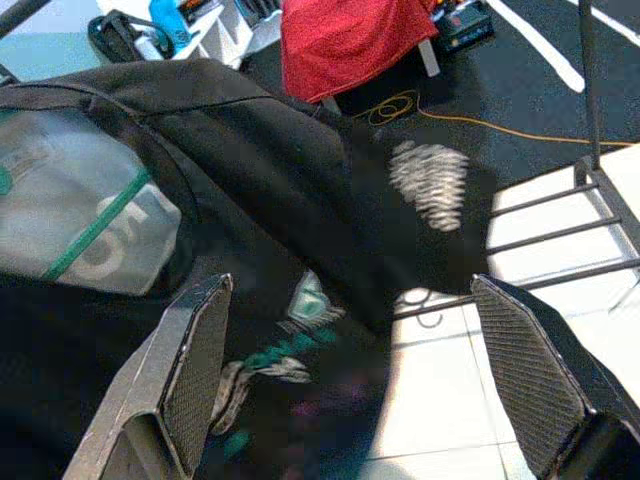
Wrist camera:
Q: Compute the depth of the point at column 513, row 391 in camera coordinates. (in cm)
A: 9.1
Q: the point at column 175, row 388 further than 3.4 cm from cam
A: yes
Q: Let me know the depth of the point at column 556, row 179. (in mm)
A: 1059
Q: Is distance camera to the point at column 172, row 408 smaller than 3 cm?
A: no
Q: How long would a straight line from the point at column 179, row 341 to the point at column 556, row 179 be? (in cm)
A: 118.4
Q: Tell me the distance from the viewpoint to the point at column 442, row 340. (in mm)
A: 907
